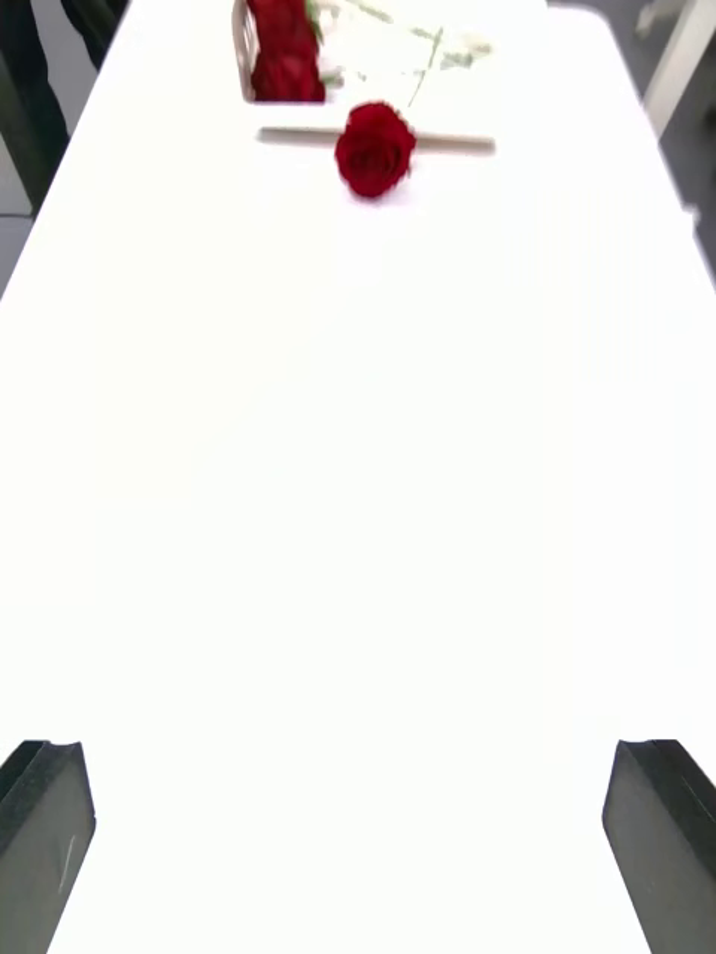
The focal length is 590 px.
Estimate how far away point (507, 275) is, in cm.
61.6
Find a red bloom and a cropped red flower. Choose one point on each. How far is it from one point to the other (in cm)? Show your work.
Red bloom: at (272, 78), depth ≈ 68.3 cm
Cropped red flower: at (373, 151), depth ≈ 62.2 cm
Gap across the image ≈ 17.0 cm
Depth gap = 68.3 - 62.2 = 6.1 cm
Distance = √(gap across the image² + depth gap²) = √(17.0² + 6.1²) = 18.1 cm
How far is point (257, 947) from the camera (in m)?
0.332
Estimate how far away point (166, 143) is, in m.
0.700
